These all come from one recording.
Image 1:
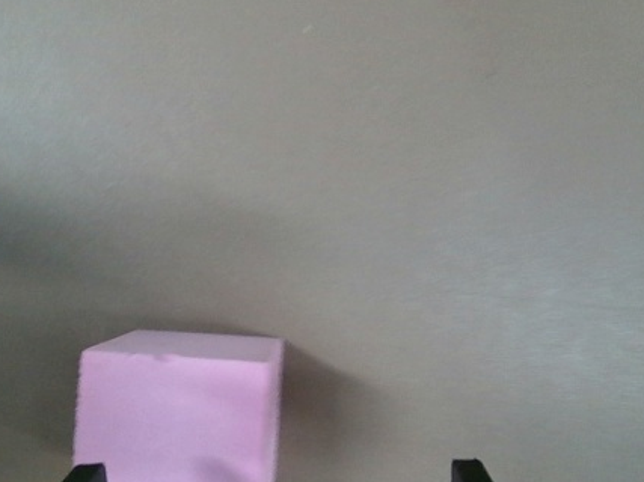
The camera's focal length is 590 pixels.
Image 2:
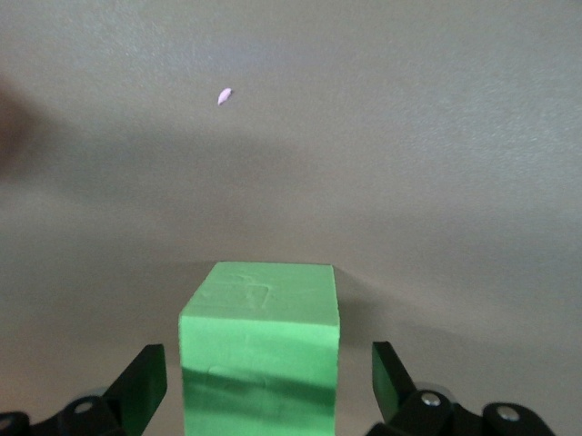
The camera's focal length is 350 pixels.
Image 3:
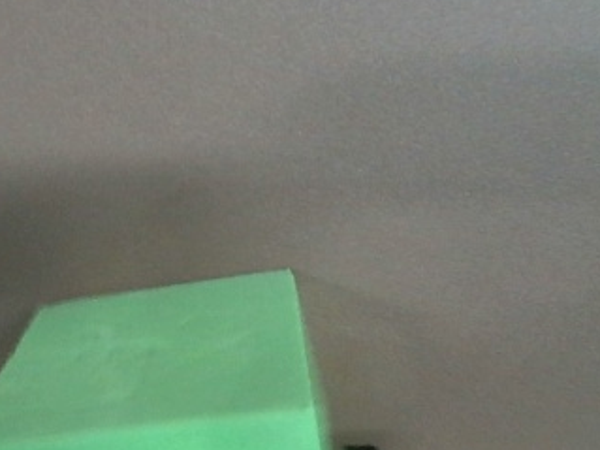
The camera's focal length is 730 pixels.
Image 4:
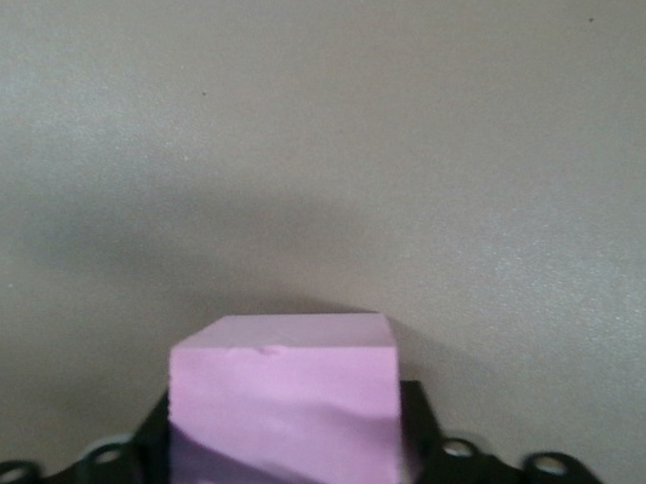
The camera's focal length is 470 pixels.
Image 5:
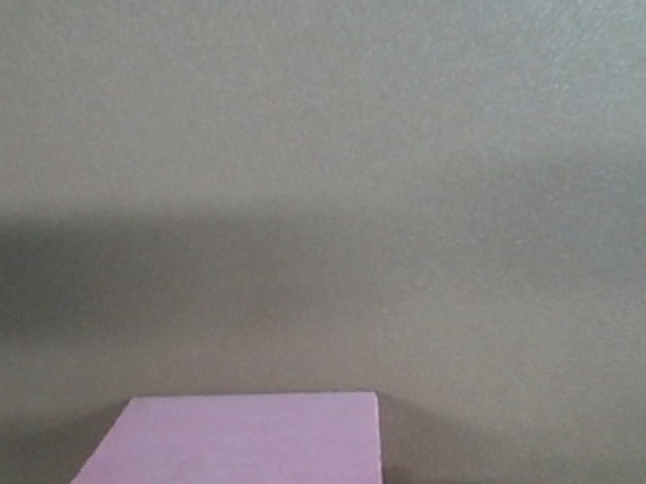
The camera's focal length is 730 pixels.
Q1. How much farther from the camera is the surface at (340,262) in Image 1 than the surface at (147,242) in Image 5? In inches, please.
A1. 2.7

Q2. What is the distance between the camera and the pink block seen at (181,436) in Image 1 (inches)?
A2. 7.2

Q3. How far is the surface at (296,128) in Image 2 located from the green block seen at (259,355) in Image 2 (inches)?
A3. 4.0

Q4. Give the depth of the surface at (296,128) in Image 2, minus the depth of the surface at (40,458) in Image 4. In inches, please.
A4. -1.0

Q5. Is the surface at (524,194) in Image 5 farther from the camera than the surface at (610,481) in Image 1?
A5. No.

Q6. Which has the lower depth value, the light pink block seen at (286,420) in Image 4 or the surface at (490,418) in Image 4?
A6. light pink block seen at (286,420) in Image 4

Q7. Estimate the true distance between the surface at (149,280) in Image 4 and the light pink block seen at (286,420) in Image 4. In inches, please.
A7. 3.7

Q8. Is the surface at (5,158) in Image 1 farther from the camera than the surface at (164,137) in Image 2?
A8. Yes.

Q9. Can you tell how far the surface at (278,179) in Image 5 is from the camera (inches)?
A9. 6.6

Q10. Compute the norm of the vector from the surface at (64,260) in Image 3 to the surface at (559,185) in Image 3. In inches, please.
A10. 4.4

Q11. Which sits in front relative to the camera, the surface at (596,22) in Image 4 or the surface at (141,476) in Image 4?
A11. surface at (141,476) in Image 4

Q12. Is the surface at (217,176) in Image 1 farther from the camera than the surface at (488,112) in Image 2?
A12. Yes.

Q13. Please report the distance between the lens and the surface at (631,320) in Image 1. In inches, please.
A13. 9.4

